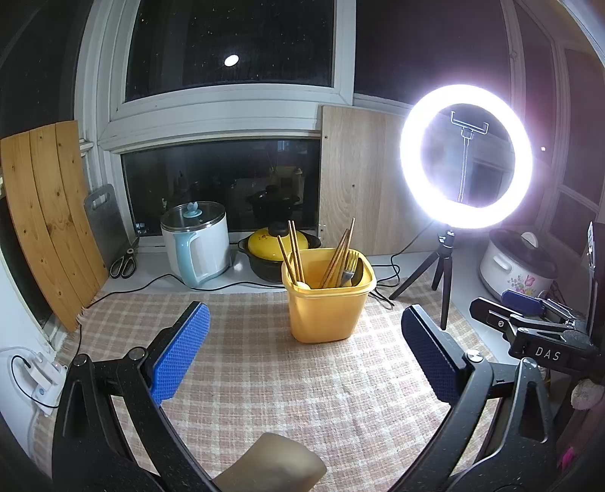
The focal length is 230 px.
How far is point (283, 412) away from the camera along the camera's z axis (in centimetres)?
27.2

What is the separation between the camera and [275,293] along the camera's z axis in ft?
1.674

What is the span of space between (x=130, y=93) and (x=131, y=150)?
170 millimetres

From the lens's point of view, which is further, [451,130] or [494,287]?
[494,287]

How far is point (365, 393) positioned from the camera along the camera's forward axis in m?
0.301

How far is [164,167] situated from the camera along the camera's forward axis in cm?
57.1

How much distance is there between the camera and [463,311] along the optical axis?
452 mm

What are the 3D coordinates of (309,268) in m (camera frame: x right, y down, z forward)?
(0.012, 0.053, 0.421)

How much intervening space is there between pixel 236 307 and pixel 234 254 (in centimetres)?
20.8

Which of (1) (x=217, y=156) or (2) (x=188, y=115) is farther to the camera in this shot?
(1) (x=217, y=156)

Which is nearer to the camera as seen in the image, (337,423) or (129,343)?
(337,423)

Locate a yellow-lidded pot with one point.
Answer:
[272,250]

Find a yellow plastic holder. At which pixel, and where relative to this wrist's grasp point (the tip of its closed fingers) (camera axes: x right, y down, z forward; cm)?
(325,307), offset (3.3, 6.5, 20.6)

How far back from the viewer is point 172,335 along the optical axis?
7.9 centimetres

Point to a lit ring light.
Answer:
[467,157]

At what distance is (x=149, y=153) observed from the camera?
0.539 m

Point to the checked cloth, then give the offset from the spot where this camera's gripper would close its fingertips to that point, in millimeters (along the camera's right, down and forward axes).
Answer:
[265, 386], offset (-59, 194, 178)

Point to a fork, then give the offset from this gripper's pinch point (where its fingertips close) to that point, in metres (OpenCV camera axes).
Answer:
(350, 267), offset (0.086, 0.016, 0.289)

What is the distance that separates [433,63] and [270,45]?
0.519 m

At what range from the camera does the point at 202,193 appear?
2.079 feet

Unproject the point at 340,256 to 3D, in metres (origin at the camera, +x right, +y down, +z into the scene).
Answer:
(0.067, 0.031, 0.422)

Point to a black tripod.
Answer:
(442, 269)

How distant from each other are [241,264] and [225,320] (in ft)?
0.647
